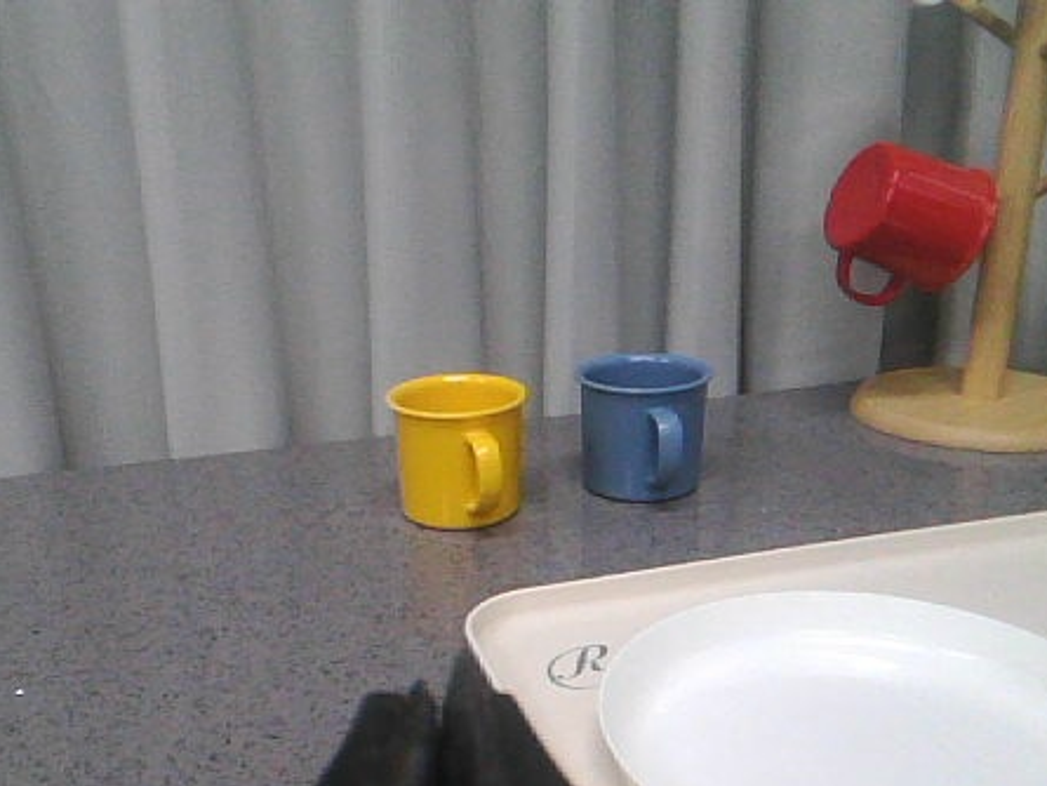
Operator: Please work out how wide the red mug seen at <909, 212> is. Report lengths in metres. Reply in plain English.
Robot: In reality, the red mug seen at <909, 212> is 0.095 metres wide.
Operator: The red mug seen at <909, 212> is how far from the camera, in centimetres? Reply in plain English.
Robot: The red mug seen at <909, 212> sits 68.0 centimetres from the camera.
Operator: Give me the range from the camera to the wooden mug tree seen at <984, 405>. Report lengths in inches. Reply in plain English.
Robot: The wooden mug tree seen at <984, 405> sits 29.8 inches from the camera.
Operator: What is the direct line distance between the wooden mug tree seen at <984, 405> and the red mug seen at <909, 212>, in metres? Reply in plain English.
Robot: The segment joining the wooden mug tree seen at <984, 405> and the red mug seen at <909, 212> has a length of 0.153 metres.
